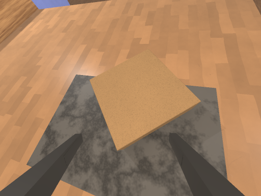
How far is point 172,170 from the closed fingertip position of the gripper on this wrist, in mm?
124

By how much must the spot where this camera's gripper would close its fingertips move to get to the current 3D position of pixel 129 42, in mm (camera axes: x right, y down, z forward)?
(4, -239, 217)

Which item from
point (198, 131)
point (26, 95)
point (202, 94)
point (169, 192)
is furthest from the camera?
point (26, 95)

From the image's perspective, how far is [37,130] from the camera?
0.818 feet

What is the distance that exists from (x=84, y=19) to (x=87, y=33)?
0.129 metres

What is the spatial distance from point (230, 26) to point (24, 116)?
0.654m

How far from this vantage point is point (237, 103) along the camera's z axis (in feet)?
0.643

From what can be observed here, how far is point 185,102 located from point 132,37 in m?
0.299

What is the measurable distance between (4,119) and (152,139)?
424 mm

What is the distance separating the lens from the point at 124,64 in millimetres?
232

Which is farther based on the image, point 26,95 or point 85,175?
point 26,95

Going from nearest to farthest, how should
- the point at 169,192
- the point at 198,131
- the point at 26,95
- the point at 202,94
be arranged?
the point at 169,192 → the point at 198,131 → the point at 202,94 → the point at 26,95

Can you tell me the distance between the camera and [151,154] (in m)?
0.184

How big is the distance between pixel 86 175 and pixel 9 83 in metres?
0.442

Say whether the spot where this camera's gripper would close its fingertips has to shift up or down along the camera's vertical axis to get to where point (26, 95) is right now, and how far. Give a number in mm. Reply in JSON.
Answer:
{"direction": "up", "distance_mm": 55}

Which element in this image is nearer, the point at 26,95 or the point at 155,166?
the point at 155,166

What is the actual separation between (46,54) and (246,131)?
2.089 feet

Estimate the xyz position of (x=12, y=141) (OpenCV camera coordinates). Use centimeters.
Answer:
(-30.4, 11.2, 24.8)

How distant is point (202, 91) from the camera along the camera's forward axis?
0.717 ft

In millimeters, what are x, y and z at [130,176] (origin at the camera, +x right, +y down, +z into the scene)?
(0, 142, 175)

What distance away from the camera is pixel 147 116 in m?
0.170

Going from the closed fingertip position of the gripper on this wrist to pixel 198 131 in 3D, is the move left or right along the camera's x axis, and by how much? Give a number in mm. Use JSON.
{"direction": "right", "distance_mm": 138}

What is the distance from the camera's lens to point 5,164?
225 mm

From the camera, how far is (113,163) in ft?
0.618

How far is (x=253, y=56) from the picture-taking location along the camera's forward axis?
0.233 meters

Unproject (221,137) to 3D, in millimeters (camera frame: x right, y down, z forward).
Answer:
(166, 73, 176)

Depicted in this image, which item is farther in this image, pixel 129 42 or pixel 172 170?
pixel 129 42
